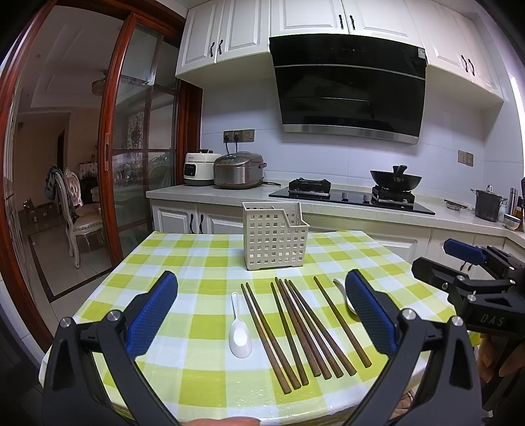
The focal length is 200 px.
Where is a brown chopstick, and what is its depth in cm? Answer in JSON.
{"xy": [354, 342], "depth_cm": 24.2}
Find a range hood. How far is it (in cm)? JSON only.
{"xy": [361, 86], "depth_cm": 86.9}
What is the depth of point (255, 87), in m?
1.317
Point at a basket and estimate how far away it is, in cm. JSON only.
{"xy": [274, 229], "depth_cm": 44.9}
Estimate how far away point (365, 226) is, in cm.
74.3
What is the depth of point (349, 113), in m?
1.016
